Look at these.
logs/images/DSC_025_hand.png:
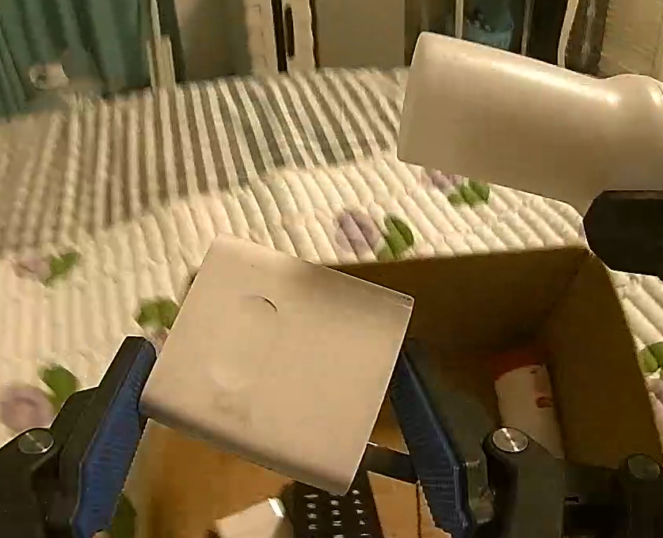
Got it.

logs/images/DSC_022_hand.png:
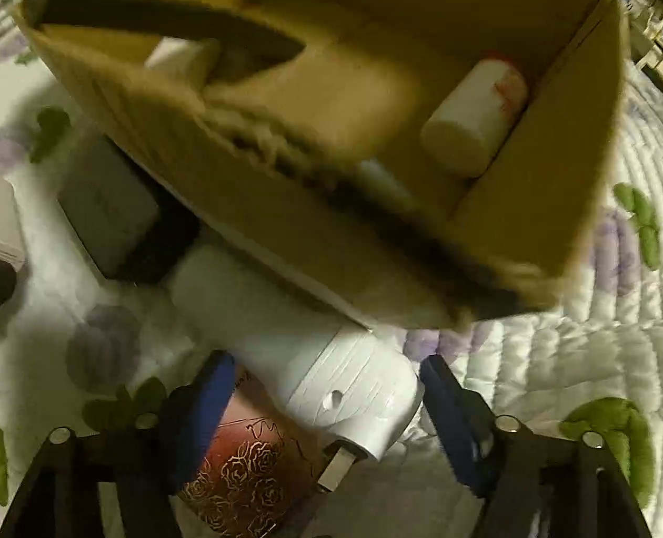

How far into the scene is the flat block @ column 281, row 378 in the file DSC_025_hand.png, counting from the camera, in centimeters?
9.9 cm
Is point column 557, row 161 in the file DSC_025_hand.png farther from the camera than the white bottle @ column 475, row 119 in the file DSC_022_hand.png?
No
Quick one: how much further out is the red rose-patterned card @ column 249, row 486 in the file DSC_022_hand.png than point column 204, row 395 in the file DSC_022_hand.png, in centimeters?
2.5 cm
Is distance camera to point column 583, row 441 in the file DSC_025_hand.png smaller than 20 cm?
No
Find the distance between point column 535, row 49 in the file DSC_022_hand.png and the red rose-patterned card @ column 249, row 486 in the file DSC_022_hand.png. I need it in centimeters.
26.2 cm
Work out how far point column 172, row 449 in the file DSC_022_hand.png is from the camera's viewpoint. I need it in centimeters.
6.3 cm
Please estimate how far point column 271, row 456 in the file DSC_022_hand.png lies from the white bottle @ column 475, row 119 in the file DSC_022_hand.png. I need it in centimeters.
16.9 cm
